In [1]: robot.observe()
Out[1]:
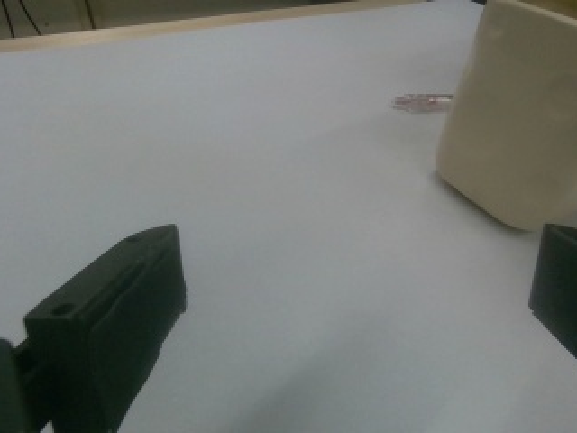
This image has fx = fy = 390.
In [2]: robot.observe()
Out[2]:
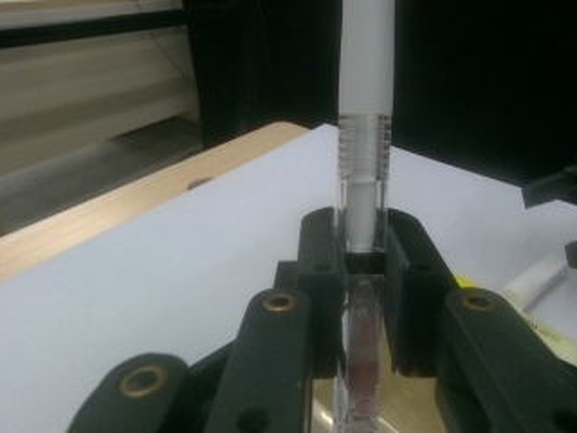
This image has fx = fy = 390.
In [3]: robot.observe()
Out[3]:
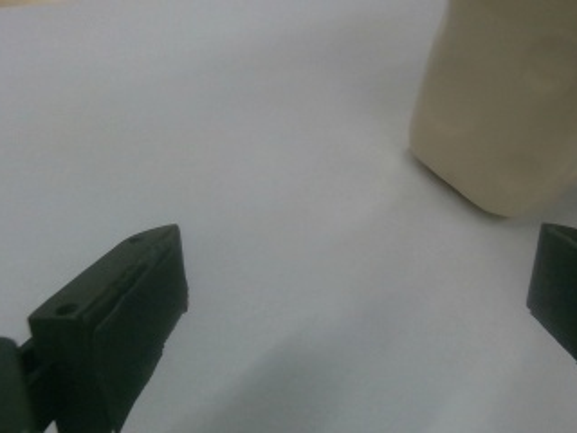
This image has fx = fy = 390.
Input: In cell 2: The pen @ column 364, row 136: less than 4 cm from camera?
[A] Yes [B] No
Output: B
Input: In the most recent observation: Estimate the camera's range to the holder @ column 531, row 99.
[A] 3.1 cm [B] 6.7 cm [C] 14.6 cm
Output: C
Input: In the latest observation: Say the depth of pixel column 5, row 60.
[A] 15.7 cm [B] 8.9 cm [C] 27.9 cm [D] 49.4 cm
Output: C
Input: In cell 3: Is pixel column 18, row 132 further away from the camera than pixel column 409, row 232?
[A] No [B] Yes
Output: B
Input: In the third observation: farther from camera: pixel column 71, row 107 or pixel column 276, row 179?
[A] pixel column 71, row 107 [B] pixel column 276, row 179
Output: A
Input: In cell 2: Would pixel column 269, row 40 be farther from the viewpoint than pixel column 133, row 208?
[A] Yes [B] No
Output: A
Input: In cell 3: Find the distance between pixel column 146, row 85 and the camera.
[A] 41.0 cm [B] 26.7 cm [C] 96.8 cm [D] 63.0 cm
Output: B
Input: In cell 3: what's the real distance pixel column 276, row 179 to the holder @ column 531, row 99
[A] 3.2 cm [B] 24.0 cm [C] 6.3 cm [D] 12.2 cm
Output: D
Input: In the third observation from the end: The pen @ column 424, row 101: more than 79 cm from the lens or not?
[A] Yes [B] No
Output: B
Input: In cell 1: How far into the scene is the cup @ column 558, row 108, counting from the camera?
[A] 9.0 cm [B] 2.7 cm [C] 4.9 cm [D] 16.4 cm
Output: D
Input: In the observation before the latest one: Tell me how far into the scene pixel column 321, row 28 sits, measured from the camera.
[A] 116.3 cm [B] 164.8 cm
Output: A
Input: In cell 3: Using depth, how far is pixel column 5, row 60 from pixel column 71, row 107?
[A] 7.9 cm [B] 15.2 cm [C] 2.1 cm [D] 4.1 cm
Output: A
